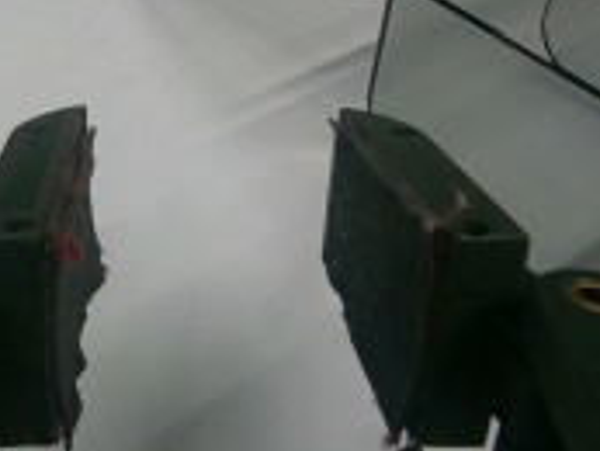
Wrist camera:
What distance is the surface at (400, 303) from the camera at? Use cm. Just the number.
8
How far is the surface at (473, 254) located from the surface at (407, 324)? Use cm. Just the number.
1
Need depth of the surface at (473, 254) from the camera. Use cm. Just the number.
8
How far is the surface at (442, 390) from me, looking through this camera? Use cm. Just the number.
8
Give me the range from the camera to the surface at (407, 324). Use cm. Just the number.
8
